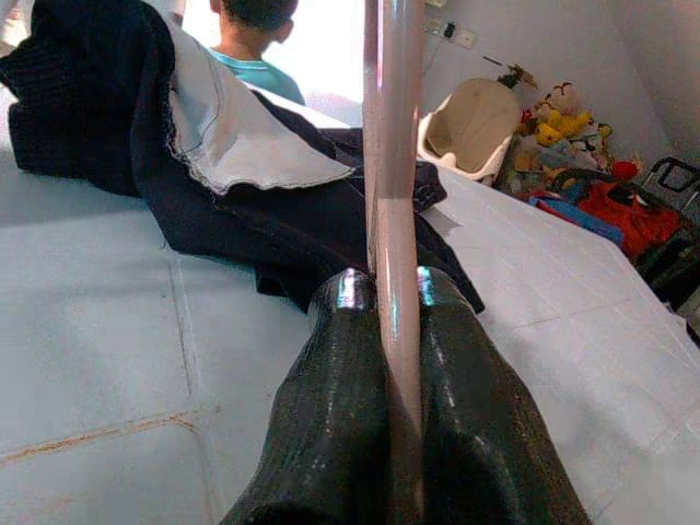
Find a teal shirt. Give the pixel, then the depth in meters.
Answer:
[255,66], 0.903 meters

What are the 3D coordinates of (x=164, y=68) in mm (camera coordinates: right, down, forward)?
(-90, -91, 214)

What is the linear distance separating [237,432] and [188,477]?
0.078 ft

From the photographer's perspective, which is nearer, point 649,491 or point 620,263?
point 649,491

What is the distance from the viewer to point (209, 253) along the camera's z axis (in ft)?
0.767

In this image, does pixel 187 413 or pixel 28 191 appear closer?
pixel 187 413

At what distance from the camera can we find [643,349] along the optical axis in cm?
37.9

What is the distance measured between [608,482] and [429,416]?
0.704 feet

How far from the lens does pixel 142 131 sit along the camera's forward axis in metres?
0.215

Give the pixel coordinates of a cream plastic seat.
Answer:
[471,126]

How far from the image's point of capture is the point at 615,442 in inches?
9.71

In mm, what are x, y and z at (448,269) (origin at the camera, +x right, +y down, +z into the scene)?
(75, 10, 330)

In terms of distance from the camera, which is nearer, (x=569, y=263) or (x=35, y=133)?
(x=35, y=133)

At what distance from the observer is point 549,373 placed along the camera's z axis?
0.284 metres

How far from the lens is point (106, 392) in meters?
0.153

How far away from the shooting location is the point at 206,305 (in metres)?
0.207

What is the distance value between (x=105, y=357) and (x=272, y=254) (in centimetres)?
8.8

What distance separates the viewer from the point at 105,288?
0.631ft
